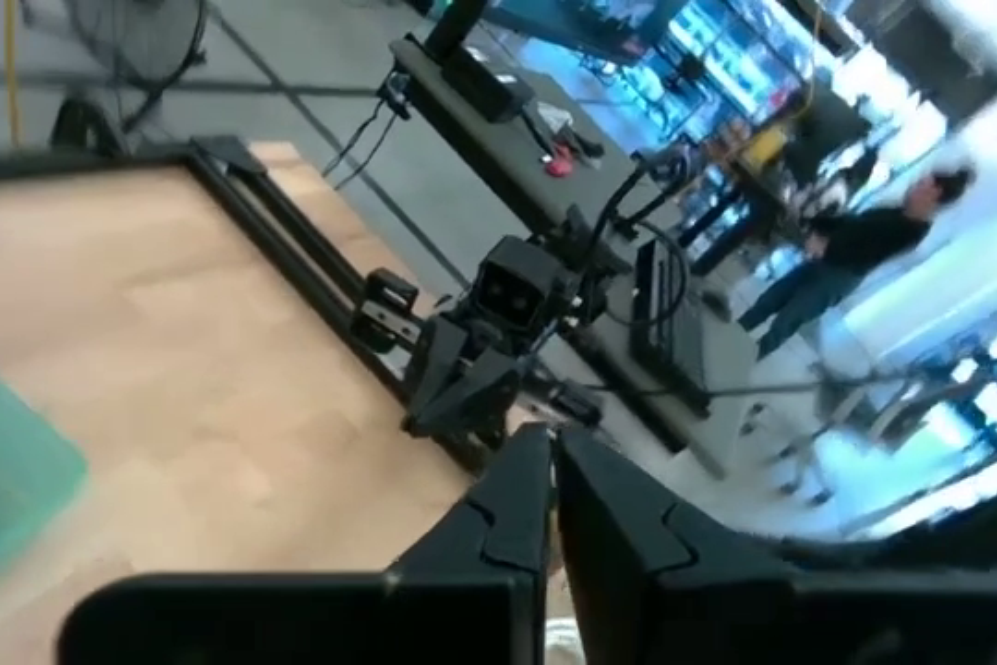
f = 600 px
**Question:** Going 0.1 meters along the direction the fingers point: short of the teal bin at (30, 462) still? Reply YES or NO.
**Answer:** YES

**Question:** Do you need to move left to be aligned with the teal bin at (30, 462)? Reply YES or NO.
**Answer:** YES

